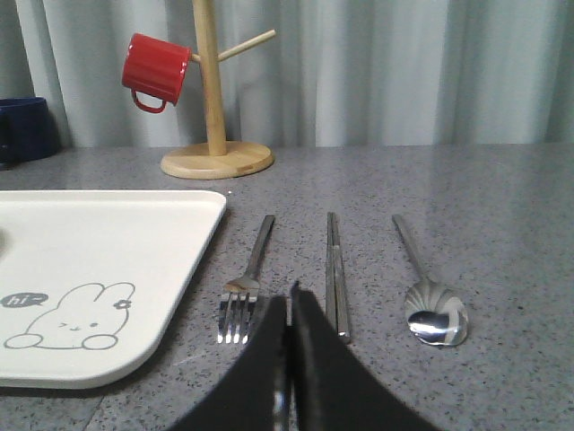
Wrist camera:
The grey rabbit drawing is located 21.5 centimetres from the end effector's fingertips.
